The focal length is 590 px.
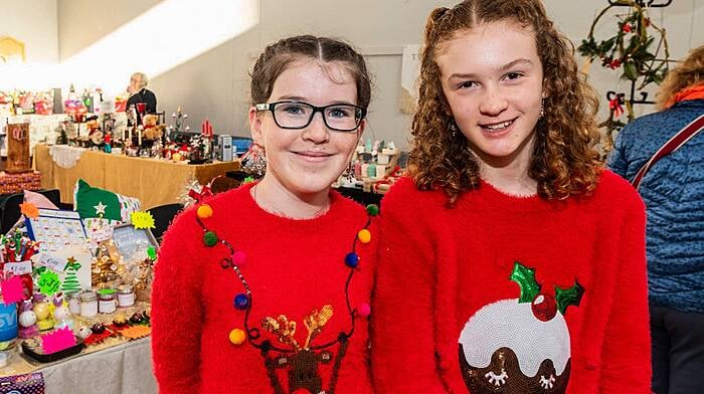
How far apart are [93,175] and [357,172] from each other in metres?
3.53

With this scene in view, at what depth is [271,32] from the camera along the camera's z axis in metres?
6.57

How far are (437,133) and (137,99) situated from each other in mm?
6085

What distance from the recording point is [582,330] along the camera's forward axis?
45.9 inches

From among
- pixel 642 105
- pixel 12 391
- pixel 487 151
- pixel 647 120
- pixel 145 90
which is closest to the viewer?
pixel 487 151

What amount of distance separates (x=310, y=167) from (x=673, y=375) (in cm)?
159

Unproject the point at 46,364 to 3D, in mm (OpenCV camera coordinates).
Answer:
(-807, 443, 1570)

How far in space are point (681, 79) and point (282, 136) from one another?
1.62 meters

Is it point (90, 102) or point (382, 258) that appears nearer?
point (382, 258)

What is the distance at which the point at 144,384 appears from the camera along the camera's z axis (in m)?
1.79

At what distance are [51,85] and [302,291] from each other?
397 inches

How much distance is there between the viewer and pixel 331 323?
3.80 ft

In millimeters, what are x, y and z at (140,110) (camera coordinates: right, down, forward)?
(-2286, -940, 6414)

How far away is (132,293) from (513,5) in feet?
5.07

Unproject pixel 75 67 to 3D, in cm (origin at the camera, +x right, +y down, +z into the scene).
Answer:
(-450, -211, 969)

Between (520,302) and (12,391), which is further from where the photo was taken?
(12,391)

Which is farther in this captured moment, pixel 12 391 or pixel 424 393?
pixel 12 391

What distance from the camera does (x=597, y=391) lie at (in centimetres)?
116

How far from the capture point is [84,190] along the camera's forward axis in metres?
2.56

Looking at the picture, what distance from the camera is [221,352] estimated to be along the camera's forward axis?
3.71 feet

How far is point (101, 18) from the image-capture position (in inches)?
357

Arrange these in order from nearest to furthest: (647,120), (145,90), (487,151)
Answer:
(487,151)
(647,120)
(145,90)

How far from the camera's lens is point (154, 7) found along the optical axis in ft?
26.4
